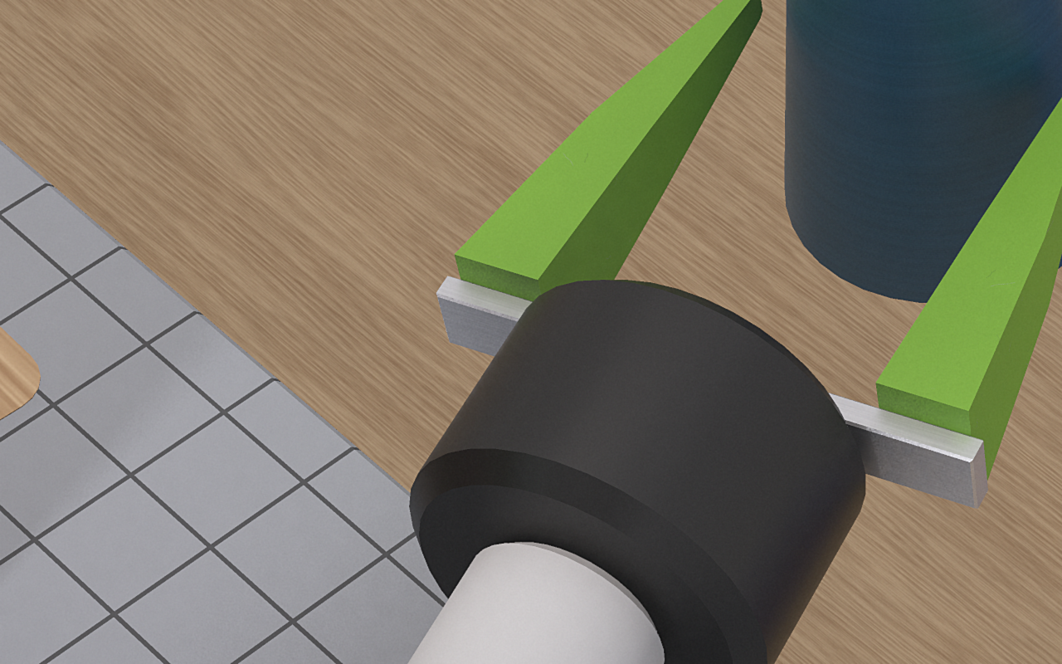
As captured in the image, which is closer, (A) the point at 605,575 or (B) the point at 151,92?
(A) the point at 605,575

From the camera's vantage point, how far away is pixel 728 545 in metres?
0.69

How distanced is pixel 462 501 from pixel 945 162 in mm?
151

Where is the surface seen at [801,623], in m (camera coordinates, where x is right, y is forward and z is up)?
(0.123, 1.645, -0.132)

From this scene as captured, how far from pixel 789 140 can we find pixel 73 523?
183 millimetres

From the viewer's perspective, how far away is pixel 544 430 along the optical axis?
2.269 feet

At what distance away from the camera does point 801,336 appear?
1.76 m

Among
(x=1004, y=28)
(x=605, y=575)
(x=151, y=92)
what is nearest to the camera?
(x=605, y=575)

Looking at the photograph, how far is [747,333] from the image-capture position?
70.5 centimetres

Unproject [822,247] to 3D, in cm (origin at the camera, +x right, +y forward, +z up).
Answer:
(6.6, 82.6, 1.9)

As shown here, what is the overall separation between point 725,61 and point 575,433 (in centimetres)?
14.4

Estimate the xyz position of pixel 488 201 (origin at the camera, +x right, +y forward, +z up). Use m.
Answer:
(-0.021, 1.810, 0.065)

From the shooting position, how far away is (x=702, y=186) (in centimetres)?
182.2

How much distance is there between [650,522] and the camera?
0.68 m

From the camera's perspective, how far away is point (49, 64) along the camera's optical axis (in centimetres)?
186.0

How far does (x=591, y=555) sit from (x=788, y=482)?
0.134 ft

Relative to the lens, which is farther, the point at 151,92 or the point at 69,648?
the point at 151,92

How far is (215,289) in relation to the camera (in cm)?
176.4

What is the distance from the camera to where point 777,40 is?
189.4 centimetres

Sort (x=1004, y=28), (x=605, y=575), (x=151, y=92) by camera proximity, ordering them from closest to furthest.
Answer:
(x=605, y=575), (x=1004, y=28), (x=151, y=92)

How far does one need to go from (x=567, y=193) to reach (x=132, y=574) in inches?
5.24

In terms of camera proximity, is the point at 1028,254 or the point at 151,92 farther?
the point at 151,92

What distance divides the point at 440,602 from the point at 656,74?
12.6 centimetres
